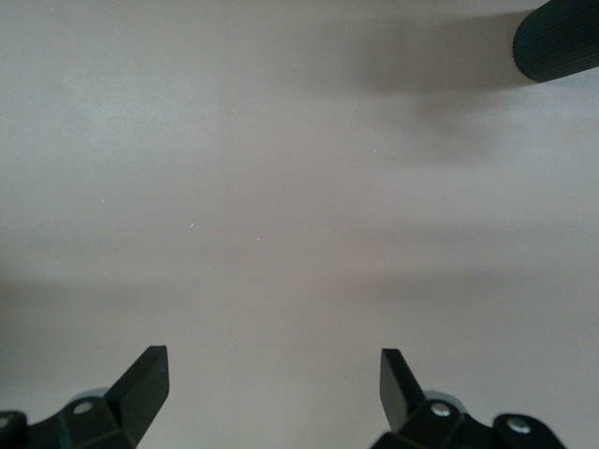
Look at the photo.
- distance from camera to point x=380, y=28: 48.5 cm
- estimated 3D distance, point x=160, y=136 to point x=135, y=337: 31.0 cm
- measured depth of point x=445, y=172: 52.1 cm
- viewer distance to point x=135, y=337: 55.9 cm
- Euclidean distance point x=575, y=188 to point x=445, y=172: 19.7 cm
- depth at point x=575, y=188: 52.9 cm
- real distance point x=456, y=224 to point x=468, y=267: 7.2 cm
